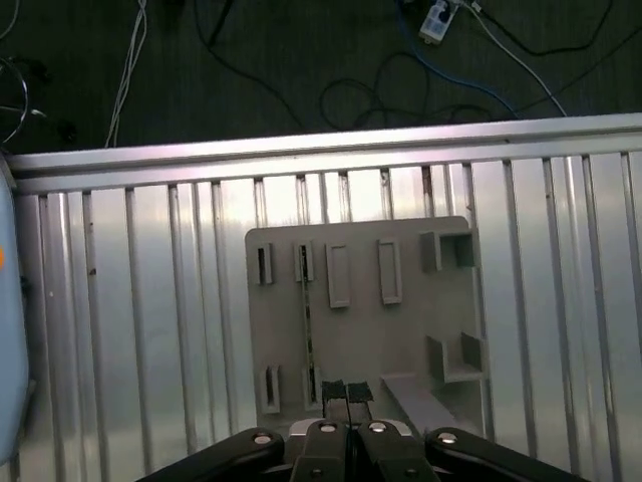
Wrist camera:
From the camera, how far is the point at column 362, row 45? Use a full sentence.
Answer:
The point at column 362, row 45 appears at a camera distance of 1.224 m.
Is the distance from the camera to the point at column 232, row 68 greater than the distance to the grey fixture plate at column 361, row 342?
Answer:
yes
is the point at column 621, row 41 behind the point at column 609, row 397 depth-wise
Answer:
yes
